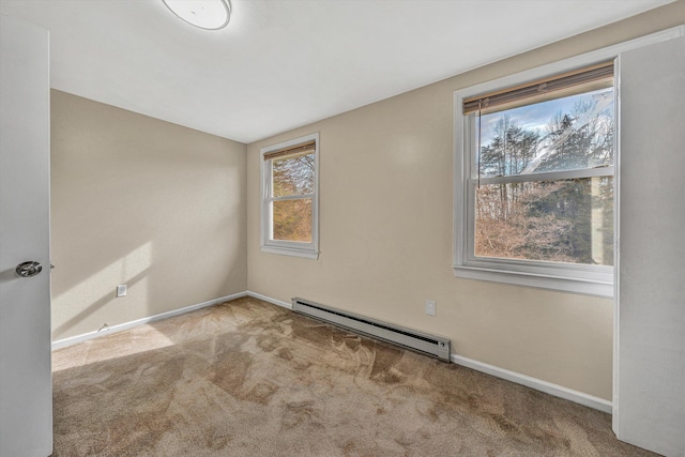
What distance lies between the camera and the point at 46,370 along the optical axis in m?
1.27

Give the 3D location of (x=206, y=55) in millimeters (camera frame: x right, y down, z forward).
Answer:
(-962, -1222, 1899)

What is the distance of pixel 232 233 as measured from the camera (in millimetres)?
3785

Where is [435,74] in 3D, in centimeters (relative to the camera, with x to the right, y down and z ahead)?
(73, -122, 214)

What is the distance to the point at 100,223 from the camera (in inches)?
104

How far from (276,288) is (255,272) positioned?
505 mm

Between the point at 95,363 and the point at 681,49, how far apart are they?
13.7 feet

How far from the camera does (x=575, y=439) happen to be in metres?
1.42

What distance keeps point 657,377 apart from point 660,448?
0.35m

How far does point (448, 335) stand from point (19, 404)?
2510mm

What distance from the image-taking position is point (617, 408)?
1448mm

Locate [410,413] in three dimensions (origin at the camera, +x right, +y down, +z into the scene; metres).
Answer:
(0.40, 1.10, 1.60)

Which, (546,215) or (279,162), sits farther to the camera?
(279,162)

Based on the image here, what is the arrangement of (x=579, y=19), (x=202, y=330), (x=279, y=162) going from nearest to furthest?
1. (x=579, y=19)
2. (x=202, y=330)
3. (x=279, y=162)

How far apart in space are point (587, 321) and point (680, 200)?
821mm

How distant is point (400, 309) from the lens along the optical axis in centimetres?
247

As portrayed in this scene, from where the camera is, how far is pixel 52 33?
5.48 feet

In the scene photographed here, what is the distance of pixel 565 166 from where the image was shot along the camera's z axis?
179 centimetres

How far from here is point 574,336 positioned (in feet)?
5.65

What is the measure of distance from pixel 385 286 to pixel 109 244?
278 centimetres

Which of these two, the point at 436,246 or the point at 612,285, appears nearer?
the point at 612,285

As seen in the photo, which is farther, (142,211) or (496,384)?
(142,211)

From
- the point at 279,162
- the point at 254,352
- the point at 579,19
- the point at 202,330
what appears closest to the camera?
the point at 579,19
